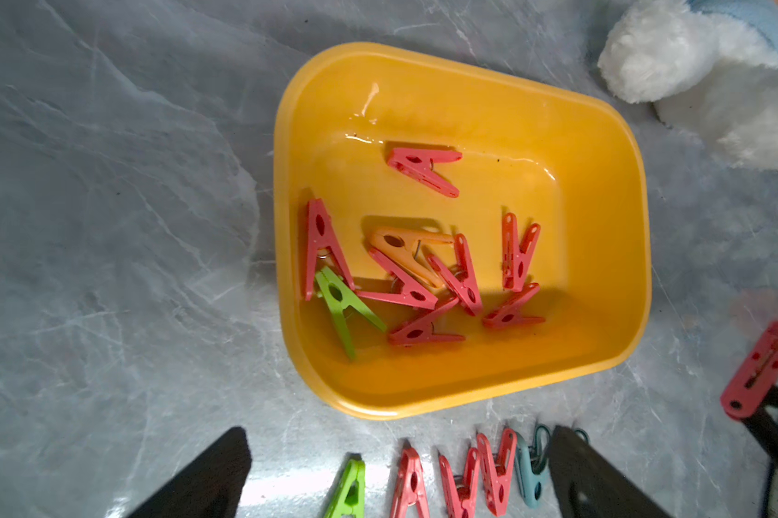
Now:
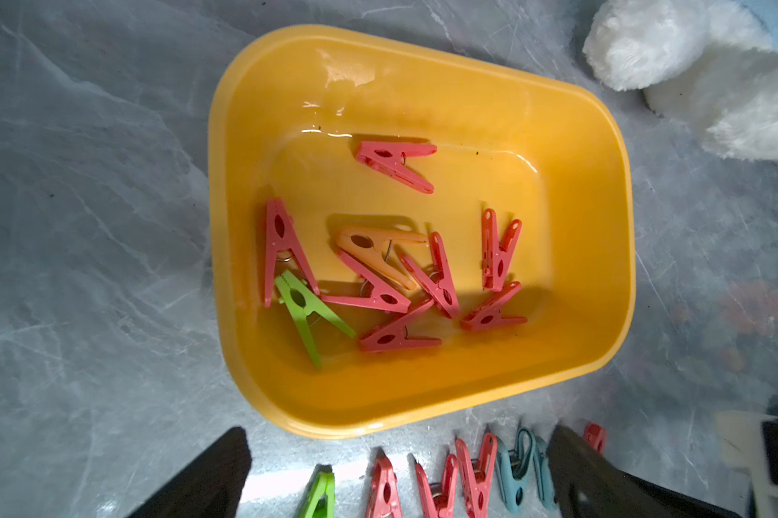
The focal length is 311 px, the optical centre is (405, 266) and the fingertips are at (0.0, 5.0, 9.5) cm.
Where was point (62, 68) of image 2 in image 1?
[130, 79]
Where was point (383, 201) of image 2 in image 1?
[412, 203]
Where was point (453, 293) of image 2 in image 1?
[477, 291]
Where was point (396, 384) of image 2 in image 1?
[428, 374]
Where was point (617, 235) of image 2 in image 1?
[634, 240]
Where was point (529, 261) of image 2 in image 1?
[547, 264]
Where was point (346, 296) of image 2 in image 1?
[378, 292]
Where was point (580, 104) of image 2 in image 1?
[597, 115]
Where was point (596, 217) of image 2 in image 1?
[613, 222]
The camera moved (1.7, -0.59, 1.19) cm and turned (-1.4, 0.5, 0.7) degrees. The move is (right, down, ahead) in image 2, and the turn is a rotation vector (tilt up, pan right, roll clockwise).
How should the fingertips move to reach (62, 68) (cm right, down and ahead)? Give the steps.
Same point in image 1: (130, 79)
Lens distortion: small
Without the rotation = (130, 79) rotated by (1.4, -0.5, -0.7) degrees = (119, 70)
Shift in x = 119 - 62 = 57 px
Pixels from centre = 119 - 405 = -286 px
Depth = (focal length · move right - pixels from centre · move ahead) / shift = (311 · 1.7 - (-286) · 1.19) / 57 = (528.7 - (-340.34)) / 57 = 869.04 / 57 = 15.2 cm
Right of the camera ≈ -16.9 cm
Down from the camera ≈ -9.2 cm
From the fingertips = (right, down, depth) - fingertips = (-16.9, -9.2, 15.2) - (0.0, 5.0, 9.5) = (-16.9, -14.2, 5.7) cm
Between the fingers? no
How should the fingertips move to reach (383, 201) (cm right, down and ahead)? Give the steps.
Same point in image 1: (412, 203)
Lens distortion: small
Without the rotation = (412, 203) rotated by (1.4, -0.5, -0.7) degrees = (408, 195)
Shift in x = 408 - 383 = 25 px
Pixels from centre = 408 - 405 = 3 px
Depth = (focal length · move right - pixels from centre · move ahead) / shift = (311 · 1.7 - 3 · 1.19) / 25 = (528.7 - 3.57) / 25 = 525.13 / 25 = 21.0 cm
Right of the camera ≈ -1.5 cm
Down from the camera ≈ -4.2 cm
From the fingertips = (right, down, depth) - fingertips = (-1.5, -4.2, 21.0) - (0.0, 5.0, 9.5) = (-1.5, -9.2, 11.5) cm
Between the fingers? no
